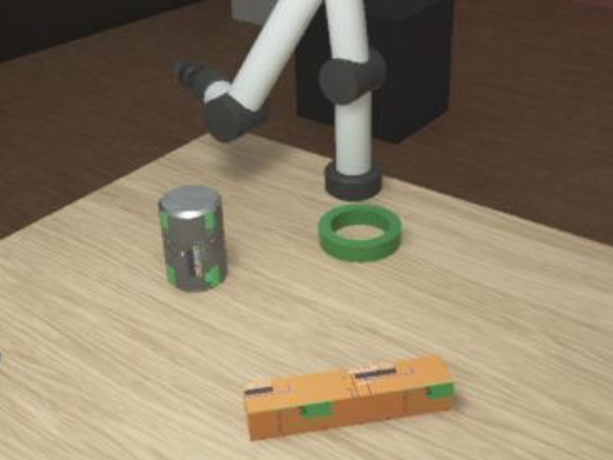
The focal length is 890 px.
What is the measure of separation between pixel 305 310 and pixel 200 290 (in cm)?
13.0

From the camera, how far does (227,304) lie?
40.92 inches

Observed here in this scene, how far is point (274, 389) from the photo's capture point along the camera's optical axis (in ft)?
2.808

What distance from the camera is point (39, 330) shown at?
1006mm

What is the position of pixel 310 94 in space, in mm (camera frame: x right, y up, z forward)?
(14, 451, 2951)

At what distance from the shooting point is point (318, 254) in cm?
112.5

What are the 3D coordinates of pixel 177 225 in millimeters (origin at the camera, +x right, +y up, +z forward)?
(-146, 5, 1010)

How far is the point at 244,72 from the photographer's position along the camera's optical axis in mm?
1162

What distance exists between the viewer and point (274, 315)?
3.337 ft

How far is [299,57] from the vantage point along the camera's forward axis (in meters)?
2.913

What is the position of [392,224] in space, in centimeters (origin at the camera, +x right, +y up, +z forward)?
(10.9, 0.8, 113.6)

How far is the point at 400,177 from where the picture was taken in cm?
263.6

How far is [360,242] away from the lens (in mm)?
1101
